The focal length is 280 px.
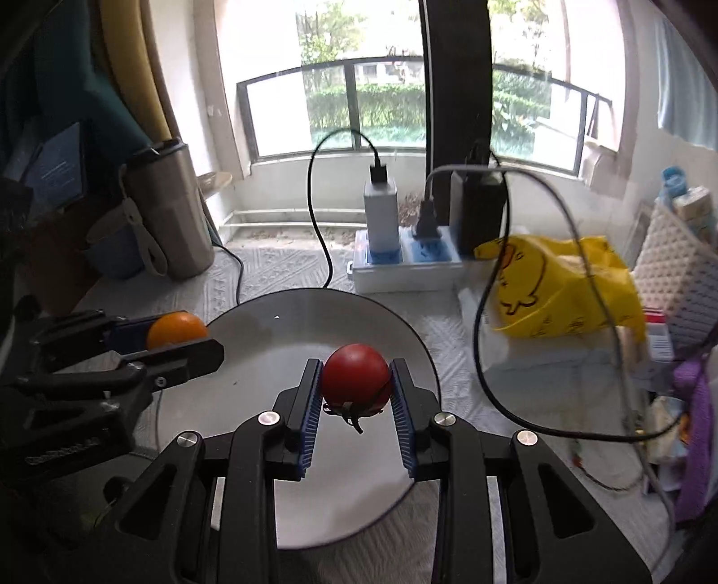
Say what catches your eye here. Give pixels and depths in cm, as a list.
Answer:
- red tomato (357, 380): 10.4 cm
- yellow plastic bag (561, 288): 13.1 cm
- white-and-blue power strip (406, 265): 22.7 cm

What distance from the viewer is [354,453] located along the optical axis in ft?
0.44

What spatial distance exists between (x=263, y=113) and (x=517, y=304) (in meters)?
1.96

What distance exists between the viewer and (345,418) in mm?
103

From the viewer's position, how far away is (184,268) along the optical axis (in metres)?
0.28

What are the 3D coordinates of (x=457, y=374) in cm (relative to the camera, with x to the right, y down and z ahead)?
(6.9, 5.4, 17.2)

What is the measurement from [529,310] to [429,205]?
0.13 meters

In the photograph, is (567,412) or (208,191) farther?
(208,191)

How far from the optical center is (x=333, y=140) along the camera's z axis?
1597 millimetres

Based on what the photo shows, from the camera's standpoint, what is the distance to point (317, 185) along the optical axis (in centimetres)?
169.1

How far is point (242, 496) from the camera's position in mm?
47

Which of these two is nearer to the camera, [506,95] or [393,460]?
[393,460]

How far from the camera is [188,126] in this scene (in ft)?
4.09

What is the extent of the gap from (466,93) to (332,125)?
1.59 metres

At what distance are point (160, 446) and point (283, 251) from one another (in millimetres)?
245

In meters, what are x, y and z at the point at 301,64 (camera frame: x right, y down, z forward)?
(-0.331, -1.412, 1.248)

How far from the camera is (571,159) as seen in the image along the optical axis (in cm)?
126.6
